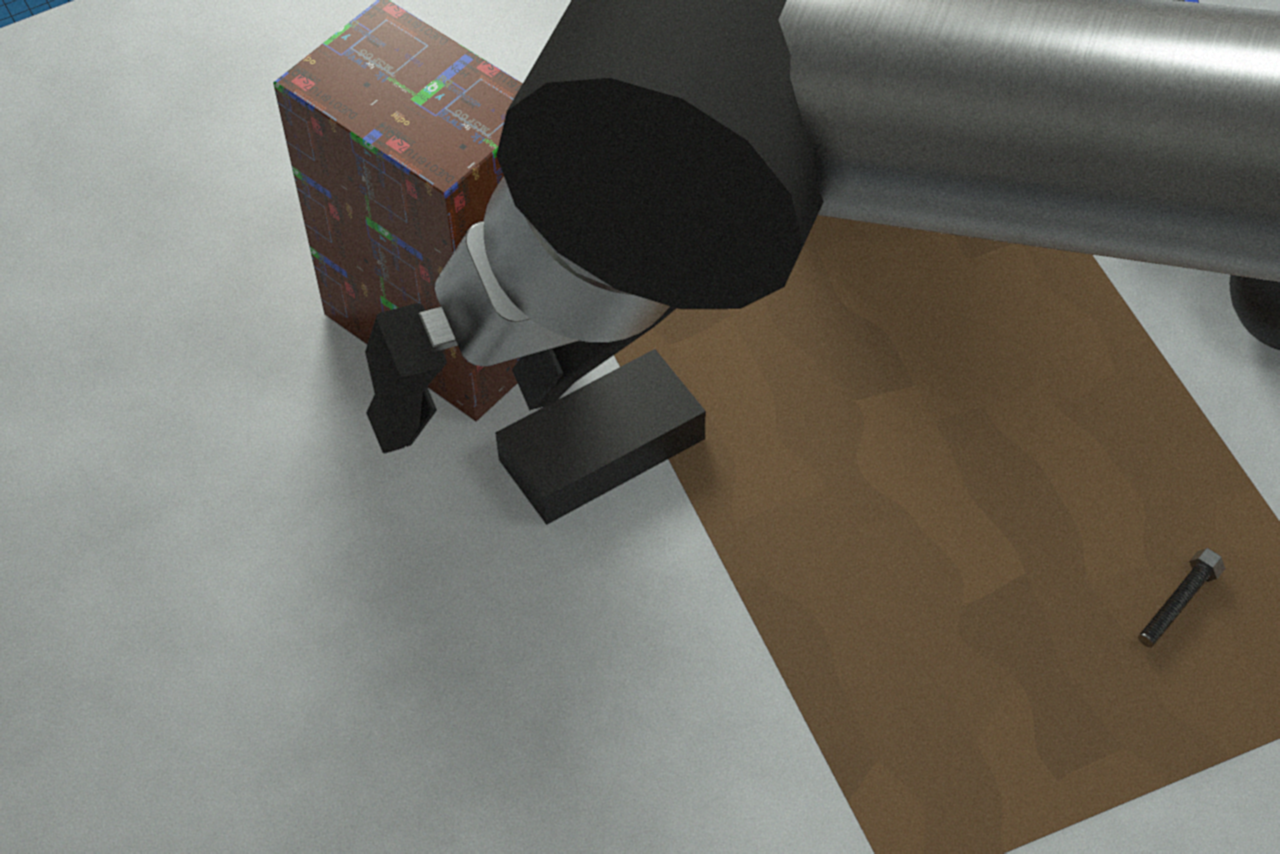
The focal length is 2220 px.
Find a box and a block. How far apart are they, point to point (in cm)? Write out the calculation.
Box: pixel (395, 172), depth ≈ 92.1 cm
Block: pixel (601, 436), depth ≈ 100.3 cm
Difference in the image plane ≈ 13.8 cm
Depth difference = 100.3 - 92.1 = 8.2 cm
Distance = sqrt(difference in the image plane^2 + depth difference^2) = sqrt(13.8^2 + 8.2^2) = 16.1 cm
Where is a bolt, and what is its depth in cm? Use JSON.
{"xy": [1199, 574], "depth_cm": 97.1}
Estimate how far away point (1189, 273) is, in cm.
107.9
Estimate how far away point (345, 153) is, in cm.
94.1
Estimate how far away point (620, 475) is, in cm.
100.8
